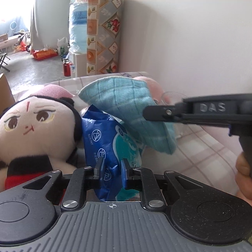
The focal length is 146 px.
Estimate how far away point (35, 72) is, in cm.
149.0
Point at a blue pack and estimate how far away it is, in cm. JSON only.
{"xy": [111, 143], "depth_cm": 13.9}
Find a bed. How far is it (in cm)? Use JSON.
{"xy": [200, 147], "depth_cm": 26.4}
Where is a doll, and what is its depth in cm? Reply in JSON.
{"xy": [35, 128], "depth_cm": 15.9}
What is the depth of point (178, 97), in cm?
52.0
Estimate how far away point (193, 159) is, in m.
0.24
